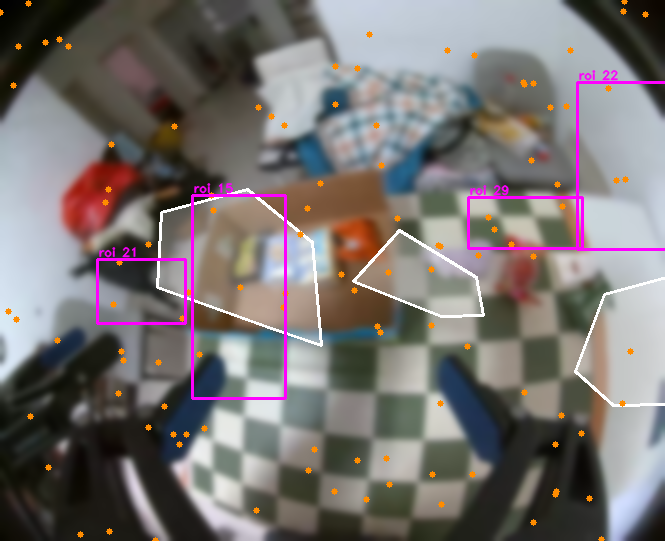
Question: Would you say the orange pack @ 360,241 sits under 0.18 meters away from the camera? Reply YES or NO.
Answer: NO

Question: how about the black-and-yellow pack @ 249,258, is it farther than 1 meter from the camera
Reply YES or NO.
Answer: NO

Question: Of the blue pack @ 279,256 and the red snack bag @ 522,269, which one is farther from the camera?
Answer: The blue pack

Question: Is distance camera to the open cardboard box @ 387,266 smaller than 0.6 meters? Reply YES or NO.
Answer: YES

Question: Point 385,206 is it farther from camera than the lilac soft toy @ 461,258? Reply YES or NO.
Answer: YES

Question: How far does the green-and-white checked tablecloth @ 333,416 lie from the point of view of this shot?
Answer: 0.369 meters

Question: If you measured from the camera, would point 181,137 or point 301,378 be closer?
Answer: Point 301,378

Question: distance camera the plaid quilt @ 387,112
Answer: 0.783 meters

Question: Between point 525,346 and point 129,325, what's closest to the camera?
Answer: Point 525,346

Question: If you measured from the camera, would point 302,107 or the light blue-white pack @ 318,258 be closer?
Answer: The light blue-white pack @ 318,258

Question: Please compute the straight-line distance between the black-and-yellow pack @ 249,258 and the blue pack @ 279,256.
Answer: 0.072 meters

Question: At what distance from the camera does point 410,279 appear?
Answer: 0.407 meters

